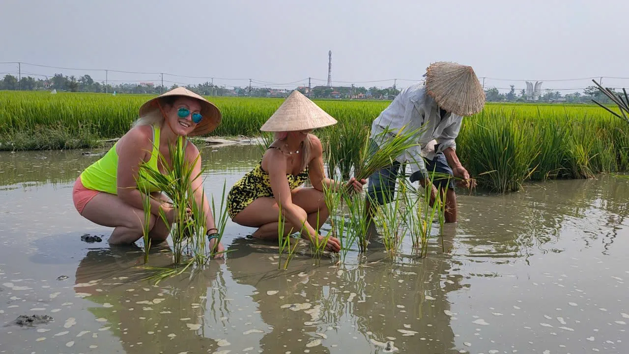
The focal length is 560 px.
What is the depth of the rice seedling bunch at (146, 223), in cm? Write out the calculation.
Endpoints: (147, 193), (146, 263)
Physical span ≈ 36.2 cm
Span in the image = √((147 - 146)² + (263 - 193)²) = 70 px
Depth = focal length · physical span / span in the image = 560 · 36.2 / 70 = 289.6 cm
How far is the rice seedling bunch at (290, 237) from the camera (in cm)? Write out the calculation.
Endpoints: (281, 209), (281, 269)
Physical span ≈ 31.7 cm
Span in the image = 269 - 209 = 60 px
Depth = focal length · physical span / span in the image = 560 · 31.7 / 60 = 295.9 cm
